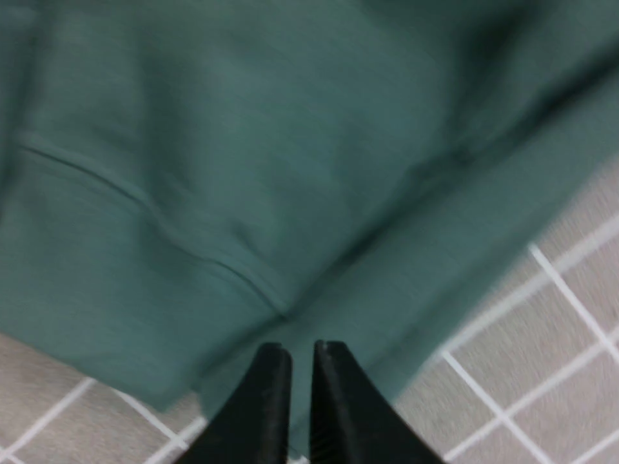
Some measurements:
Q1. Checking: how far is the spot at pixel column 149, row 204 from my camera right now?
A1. 187 millimeters or so.

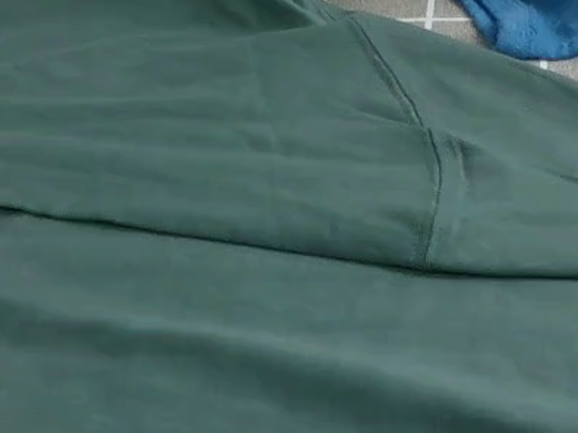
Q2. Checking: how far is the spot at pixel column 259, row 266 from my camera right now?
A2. 440 millimeters or so.

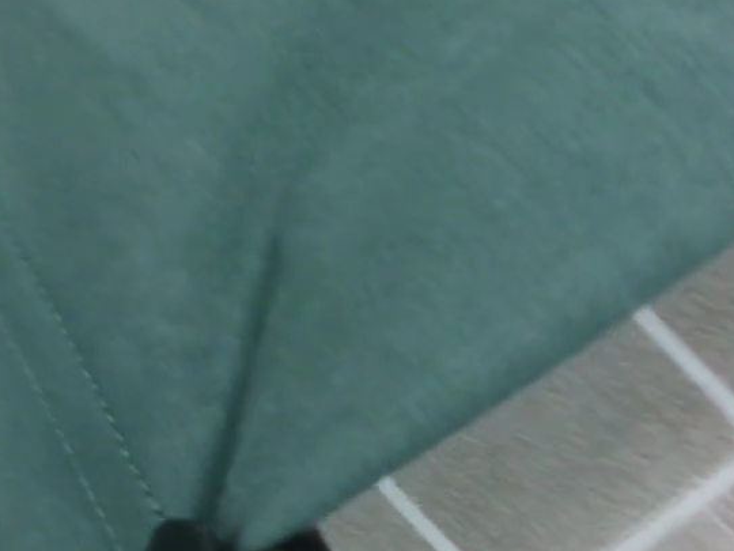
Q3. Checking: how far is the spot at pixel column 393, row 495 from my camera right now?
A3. 203 millimeters or so.

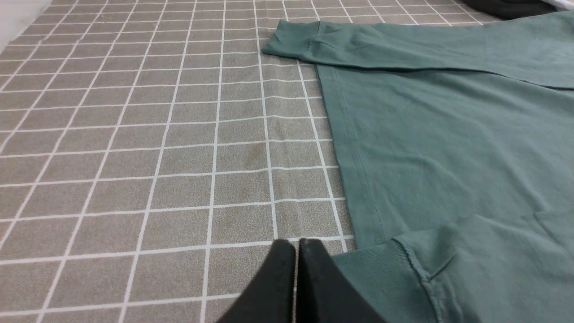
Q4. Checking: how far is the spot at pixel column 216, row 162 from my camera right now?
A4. 355 millimeters or so.

